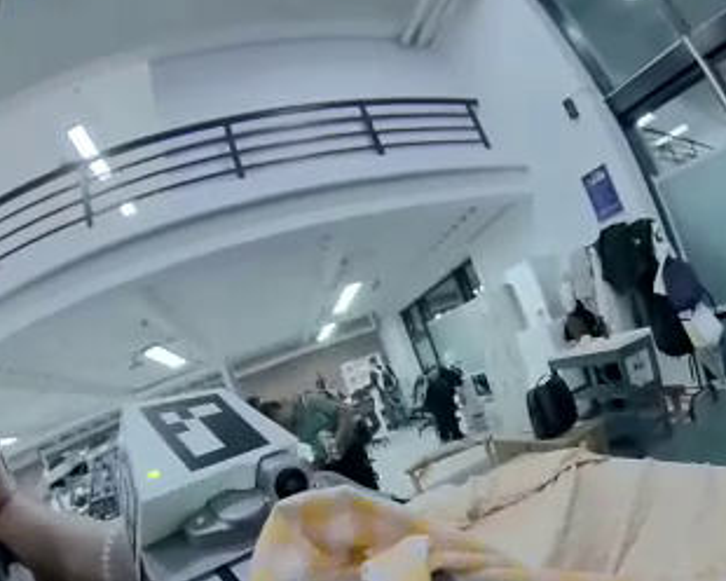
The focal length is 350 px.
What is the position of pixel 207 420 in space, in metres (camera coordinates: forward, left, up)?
(0.183, 0.089, -0.068)

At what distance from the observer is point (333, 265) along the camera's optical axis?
4.255m

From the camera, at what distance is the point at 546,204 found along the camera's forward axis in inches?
133.22

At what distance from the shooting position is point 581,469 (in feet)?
1.905

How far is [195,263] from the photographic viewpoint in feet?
8.830

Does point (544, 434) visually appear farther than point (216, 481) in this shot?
Yes

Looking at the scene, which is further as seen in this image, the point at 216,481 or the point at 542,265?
the point at 542,265

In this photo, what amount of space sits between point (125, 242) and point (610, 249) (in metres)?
3.648

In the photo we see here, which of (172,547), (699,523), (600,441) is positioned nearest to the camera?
(172,547)

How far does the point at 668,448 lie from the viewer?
160.7cm

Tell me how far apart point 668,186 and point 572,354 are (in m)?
1.834

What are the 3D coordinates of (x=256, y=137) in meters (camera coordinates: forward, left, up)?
(3.239, 0.950, 1.398)

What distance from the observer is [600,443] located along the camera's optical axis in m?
1.864

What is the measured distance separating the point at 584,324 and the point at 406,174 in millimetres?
2078

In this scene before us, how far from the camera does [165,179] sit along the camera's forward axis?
2.945 meters

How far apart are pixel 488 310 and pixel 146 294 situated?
3.512m

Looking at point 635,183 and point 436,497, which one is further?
point 635,183

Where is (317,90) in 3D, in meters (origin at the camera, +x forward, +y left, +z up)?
(3.600, 0.477, 2.031)

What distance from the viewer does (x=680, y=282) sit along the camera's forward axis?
1.979 meters

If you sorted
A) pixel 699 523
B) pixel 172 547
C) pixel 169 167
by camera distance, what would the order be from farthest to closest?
1. pixel 169 167
2. pixel 699 523
3. pixel 172 547

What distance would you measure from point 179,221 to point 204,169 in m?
0.652

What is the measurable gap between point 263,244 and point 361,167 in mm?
1056

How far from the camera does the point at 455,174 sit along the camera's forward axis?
3387 millimetres
